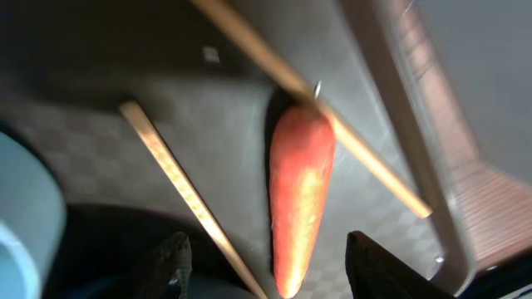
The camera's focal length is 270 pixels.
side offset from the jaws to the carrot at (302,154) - 0.6 in to the right
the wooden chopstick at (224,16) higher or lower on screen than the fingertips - higher
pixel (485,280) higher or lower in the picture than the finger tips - lower
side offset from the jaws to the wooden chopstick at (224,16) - 0.7 in to the left
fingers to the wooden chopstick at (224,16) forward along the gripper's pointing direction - 2.1 in
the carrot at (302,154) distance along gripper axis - 1.5 in
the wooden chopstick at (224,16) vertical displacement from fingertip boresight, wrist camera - 2.9 in up
